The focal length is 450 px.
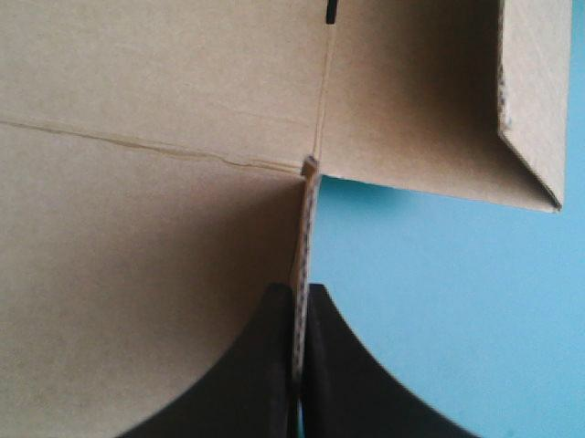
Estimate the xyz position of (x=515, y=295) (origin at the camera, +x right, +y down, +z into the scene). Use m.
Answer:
(0.122, 0.053, 0.248)

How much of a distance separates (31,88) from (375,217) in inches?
6.14

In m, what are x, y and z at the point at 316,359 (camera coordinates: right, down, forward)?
(0.005, 0.030, 0.082)

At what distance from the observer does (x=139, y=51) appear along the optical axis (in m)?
0.187

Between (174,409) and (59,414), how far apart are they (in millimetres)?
130

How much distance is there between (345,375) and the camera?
77mm

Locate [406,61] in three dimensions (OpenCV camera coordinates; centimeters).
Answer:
(5.7, -6.8, 22.6)

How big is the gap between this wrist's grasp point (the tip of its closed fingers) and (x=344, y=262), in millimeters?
93

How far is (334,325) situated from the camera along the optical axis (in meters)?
0.095

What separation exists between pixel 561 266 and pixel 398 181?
125 mm

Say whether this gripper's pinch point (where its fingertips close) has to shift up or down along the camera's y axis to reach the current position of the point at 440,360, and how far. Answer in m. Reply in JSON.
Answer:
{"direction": "down", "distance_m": 0.050}

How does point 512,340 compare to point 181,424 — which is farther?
point 512,340

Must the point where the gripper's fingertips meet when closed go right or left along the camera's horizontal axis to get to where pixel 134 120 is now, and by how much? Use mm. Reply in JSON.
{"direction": "left", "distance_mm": 65}

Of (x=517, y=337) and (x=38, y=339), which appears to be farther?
(x=517, y=337)

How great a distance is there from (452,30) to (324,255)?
0.134 m

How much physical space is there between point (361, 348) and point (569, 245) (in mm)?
231

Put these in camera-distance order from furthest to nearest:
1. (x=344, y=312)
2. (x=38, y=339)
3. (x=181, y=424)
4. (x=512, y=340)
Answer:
1. (x=512, y=340)
2. (x=344, y=312)
3. (x=38, y=339)
4. (x=181, y=424)

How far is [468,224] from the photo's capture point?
0.239m

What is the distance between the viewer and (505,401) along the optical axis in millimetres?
242

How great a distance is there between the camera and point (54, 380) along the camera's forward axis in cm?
16.6

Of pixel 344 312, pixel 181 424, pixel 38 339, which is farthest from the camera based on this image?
pixel 344 312

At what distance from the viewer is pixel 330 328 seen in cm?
9.3

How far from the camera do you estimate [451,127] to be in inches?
8.75

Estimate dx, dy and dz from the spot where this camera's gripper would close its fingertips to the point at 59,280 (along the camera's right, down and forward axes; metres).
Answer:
(-0.087, -0.001, 0.047)

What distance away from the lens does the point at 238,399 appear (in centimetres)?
6.9

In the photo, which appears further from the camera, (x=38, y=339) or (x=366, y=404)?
(x=38, y=339)

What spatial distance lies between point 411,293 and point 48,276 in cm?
16.0
